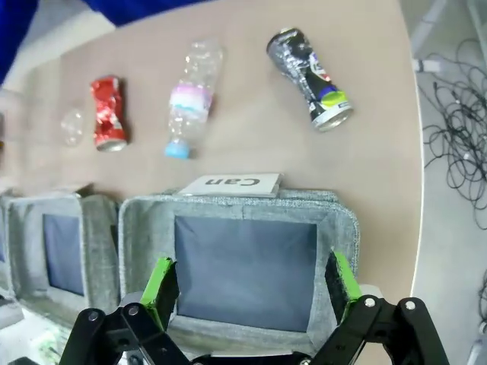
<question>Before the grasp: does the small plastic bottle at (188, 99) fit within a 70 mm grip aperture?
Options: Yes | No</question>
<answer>Yes</answer>
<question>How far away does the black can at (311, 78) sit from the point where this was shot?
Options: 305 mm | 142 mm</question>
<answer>305 mm</answer>
